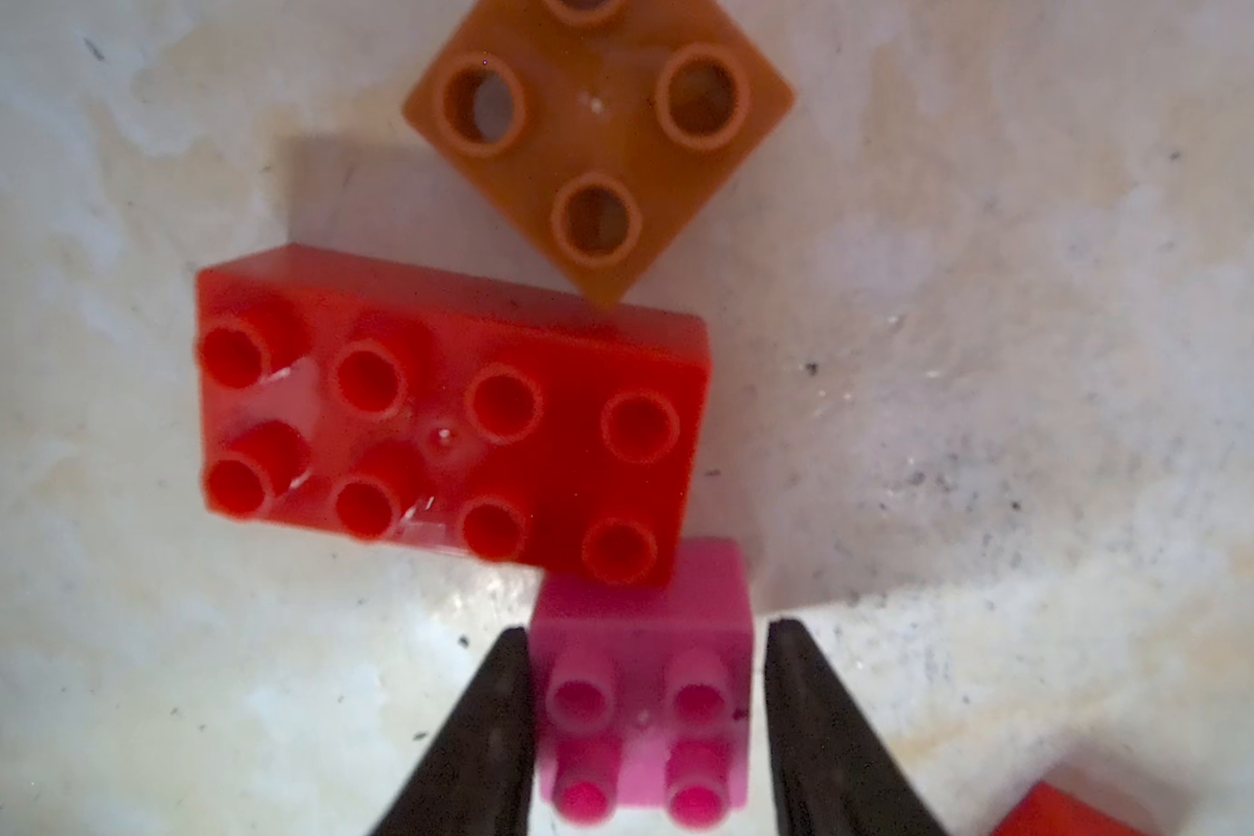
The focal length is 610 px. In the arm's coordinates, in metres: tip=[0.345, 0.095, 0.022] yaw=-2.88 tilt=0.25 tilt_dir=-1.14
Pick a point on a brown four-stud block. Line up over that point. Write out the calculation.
Brown four-stud block: at (597, 76)
Going straight down, the gripper lands at: (647, 680)
Gap right in the image ~ -0.005 m
Gap up in the image ~ 0.081 m
Image right, in the arm's axes = (cos(yaw), sin(yaw)) = (cos(-2.88), sin(-2.88)) = (-0.966, -0.259)
Image up, in the arm's axes = (-sin(yaw), cos(yaw)) = (0.259, -0.966)
Move = gap right * image right + gap up * image up = -0.005 * (-0.966, -0.259) + 0.081 * (0.259, -0.966) = (0.026, -0.077) m
Target = tip + move = (0.345, 0.095) + (0.026, -0.077) = (0.371, 0.018) m
Length of the move = sqrt(0.026**2 + (-0.077)**2) = 0.081 m
Lined up to begin with (within 0.02 m)? 0.081 >= 0.02, so no
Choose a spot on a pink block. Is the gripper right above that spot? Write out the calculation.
Pink block: at (645, 701)
Going straight down, the gripper lands at: (647, 680)
Gap right in the image ~ 0.000 m
Gap up in the image ~ 0.005 m, ignoring height (the point only appears below the landing spot because of the viewpoint)
Image right, in the arm's axes = (cos(yaw), sin(yaw)) = (cos(-2.88), sin(-2.88)) = (-0.966, -0.259)
Image up, in the arm's axes = (-sin(yaw), cos(yaw)) = (0.259, -0.966)
Move = gap right * image right + gap up * image up = 0.000 * (-0.966, -0.259) + 0.005 * (0.259, -0.966) = (0.001, -0.005) m
Target = tip + move = (0.345, 0.095) + (0.001, -0.005) = (0.346, 0.090) m
Length of the move = sqrt(0.001**2 + (-0.005)**2) = 0.005 m
Lined up (within 0.02 m)? 0.005 < 0.02, so yes
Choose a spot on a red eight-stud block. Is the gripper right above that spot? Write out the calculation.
Red eight-stud block: at (446, 417)
Going straight down, the gripper lands at: (647, 680)
Gap right in the image ~ -0.024 m
Gap up in the image ~ 0.044 m
Image right, in the arm's axes = (cos(yaw), sin(yaw)) = (cos(-2.88), sin(-2.88)) = (-0.966, -0.259)
Image up, in the arm's axes = (-sin(yaw), cos(yaw)) = (0.259, -0.966)
Move = gap right * image right + gap up * image up = -0.024 * (-0.966, -0.259) + 0.044 * (0.259, -0.966) = (0.035, -0.036) m
Target = tip + move = (0.345, 0.095) + (0.035, -0.036) = (0.380, 0.059) m
Length of the move = sqrt(0.035**2 + (-0.036)**2) = 0.050 m
Lined up (within 0.02 m)? 0.050 >= 0.02, so no
